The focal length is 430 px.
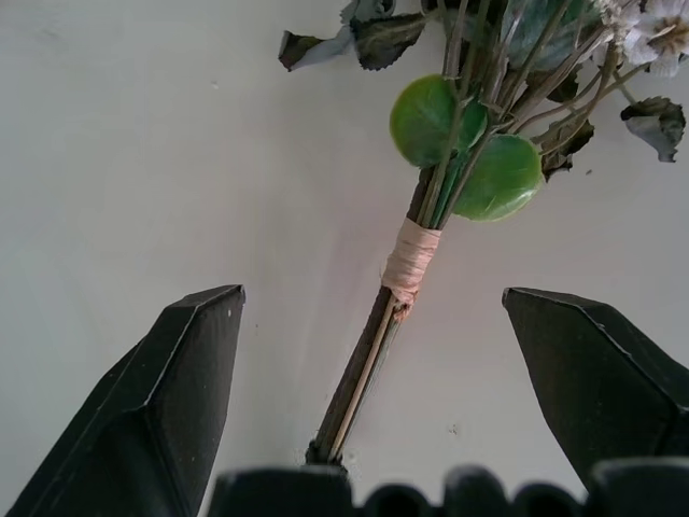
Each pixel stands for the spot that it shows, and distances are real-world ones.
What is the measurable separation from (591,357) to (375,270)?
0.292 ft

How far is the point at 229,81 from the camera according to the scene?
6.09 inches

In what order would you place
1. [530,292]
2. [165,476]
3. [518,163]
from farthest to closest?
1. [518,163]
2. [530,292]
3. [165,476]

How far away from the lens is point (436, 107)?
12.2 cm

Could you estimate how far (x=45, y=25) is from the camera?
0.16 m

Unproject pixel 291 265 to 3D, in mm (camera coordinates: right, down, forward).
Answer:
(-18, 3, 158)

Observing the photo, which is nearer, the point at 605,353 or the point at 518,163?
the point at 605,353

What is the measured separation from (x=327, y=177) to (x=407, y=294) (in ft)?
0.17

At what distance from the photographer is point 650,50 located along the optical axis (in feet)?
0.42

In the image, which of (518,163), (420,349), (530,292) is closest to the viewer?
(530,292)

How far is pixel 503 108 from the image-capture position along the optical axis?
117 millimetres

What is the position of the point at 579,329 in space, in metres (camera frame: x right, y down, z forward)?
(0.042, 0.013, 0.074)

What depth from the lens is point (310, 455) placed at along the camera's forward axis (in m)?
0.15

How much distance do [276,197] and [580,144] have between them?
4.15 inches

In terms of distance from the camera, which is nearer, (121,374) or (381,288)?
(121,374)

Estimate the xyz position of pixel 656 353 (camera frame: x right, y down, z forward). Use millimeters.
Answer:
(49, 15, 65)

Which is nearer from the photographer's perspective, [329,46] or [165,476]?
[165,476]

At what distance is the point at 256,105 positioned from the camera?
154 millimetres

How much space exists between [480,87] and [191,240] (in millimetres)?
110

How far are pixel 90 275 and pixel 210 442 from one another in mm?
110

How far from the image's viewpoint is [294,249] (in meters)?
0.16

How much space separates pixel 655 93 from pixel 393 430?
0.15m

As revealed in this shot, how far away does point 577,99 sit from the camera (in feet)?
0.45
